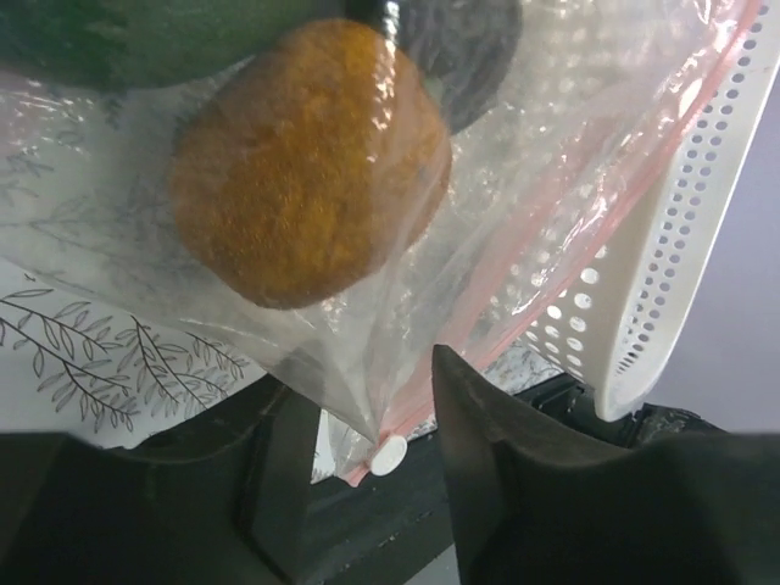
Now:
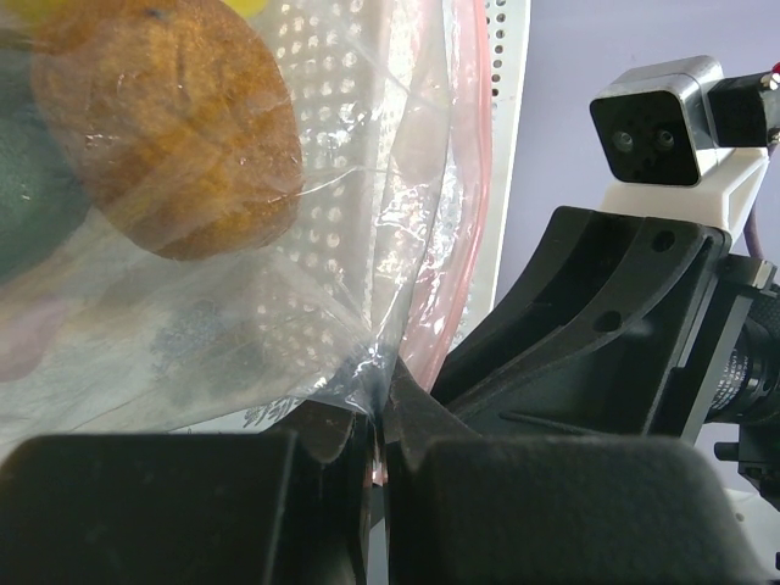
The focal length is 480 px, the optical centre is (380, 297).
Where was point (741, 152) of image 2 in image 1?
moved
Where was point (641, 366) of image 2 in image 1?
moved
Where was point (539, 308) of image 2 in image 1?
moved
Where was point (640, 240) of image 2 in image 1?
moved
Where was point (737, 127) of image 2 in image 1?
moved
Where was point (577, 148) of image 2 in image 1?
out of view
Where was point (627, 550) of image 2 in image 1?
on the gripper
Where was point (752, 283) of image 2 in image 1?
moved
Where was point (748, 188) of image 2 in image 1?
moved
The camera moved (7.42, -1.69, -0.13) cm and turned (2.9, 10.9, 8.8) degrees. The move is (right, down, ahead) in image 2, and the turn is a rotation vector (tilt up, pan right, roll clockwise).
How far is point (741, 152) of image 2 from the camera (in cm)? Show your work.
Same point in image 1: it moved, so can't triangulate
Depth by eye ≈ 18.0 cm
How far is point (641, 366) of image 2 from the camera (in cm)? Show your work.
Same point in image 1: it moved, so can't triangulate
Depth by eye ≈ 16.3 cm
